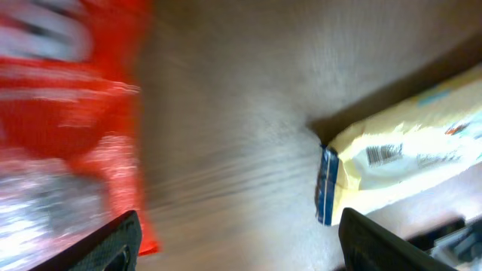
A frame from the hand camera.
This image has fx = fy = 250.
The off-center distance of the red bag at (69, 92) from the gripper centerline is 73 millimetres left.
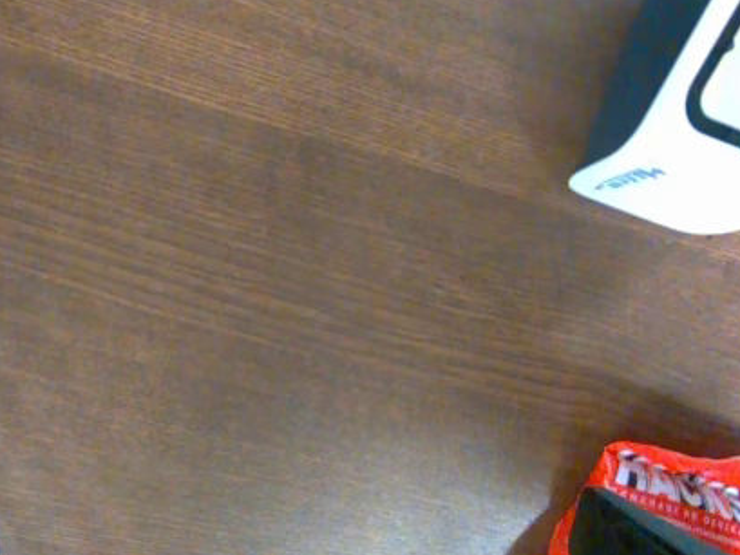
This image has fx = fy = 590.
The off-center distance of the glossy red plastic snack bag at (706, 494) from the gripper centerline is 219 millimetres right.
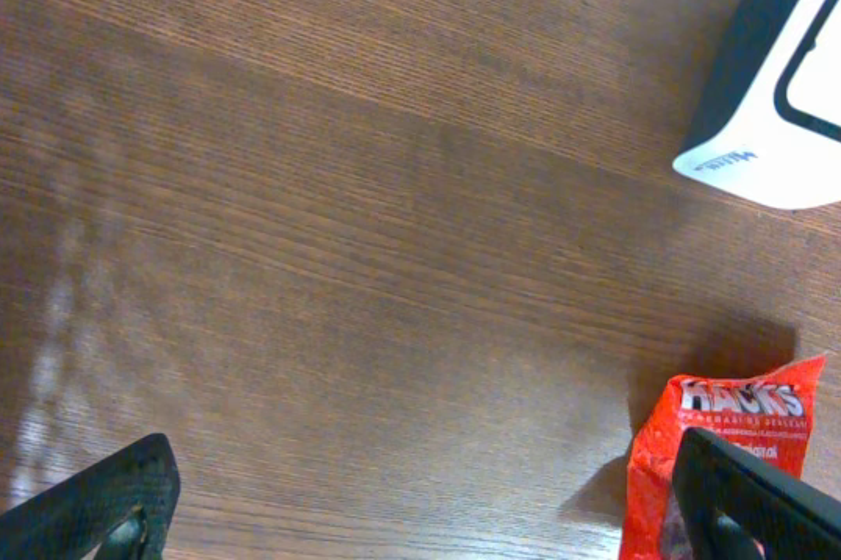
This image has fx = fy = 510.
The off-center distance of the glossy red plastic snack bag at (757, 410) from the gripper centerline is 187 millimetres right.
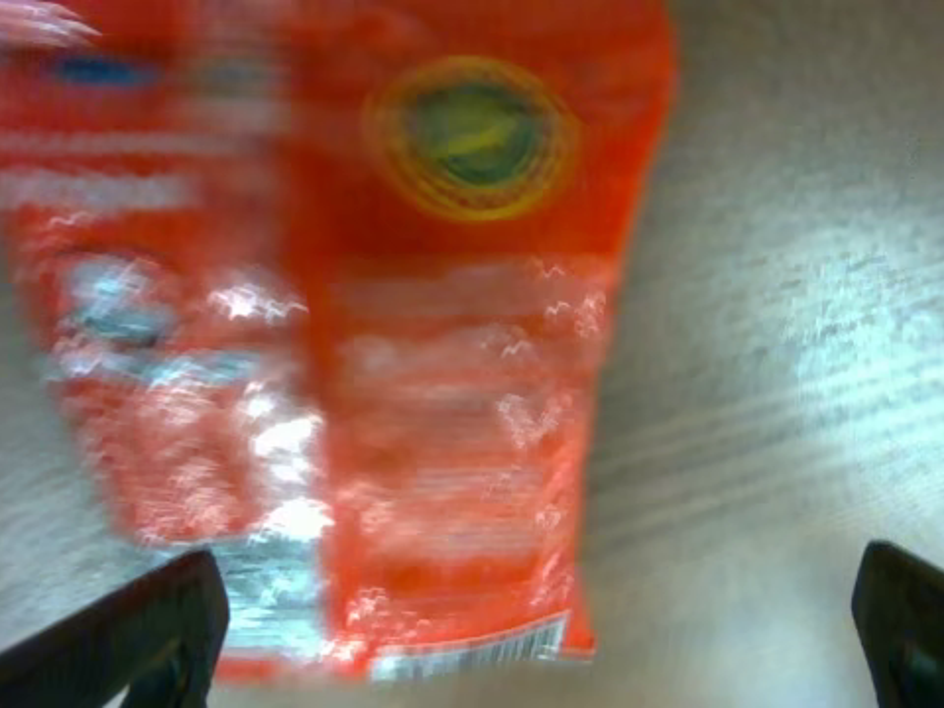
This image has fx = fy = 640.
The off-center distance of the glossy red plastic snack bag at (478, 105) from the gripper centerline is 11 millimetres left.
